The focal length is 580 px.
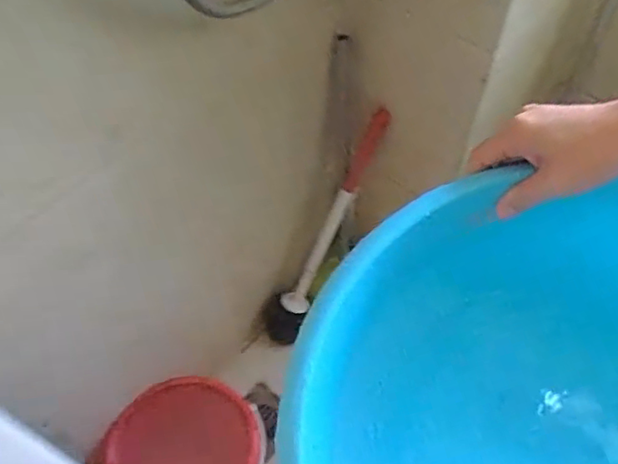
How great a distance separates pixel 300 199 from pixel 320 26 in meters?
0.31

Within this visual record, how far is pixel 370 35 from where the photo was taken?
831 mm

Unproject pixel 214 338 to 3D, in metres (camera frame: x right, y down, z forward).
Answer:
(-0.167, 0.189, 1.032)

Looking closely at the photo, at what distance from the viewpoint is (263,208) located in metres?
0.96

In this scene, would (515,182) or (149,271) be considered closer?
(515,182)

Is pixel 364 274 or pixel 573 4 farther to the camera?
pixel 573 4

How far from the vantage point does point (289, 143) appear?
3.028 ft

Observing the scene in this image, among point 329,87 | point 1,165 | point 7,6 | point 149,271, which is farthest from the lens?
point 329,87

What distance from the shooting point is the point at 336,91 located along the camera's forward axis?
0.89m

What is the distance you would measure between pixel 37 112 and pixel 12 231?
0.380ft

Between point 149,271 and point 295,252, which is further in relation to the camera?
point 295,252

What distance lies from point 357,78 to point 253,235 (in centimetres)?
30.7

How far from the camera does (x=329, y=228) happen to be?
102.6 centimetres

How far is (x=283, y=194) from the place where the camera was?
0.98 m

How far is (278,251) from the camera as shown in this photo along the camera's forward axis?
103.6 centimetres

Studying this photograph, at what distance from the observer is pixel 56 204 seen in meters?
0.56

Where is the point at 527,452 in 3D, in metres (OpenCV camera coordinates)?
(0.170, 0.171, 0.443)

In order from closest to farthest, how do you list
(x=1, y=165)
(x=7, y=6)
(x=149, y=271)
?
1. (x=7, y=6)
2. (x=1, y=165)
3. (x=149, y=271)

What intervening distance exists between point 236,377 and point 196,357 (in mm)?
122

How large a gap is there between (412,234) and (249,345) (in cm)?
72.5

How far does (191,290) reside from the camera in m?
0.89

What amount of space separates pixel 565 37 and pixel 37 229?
2.533 ft

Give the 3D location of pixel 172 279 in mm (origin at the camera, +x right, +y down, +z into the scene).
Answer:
(-194, 67, 827)
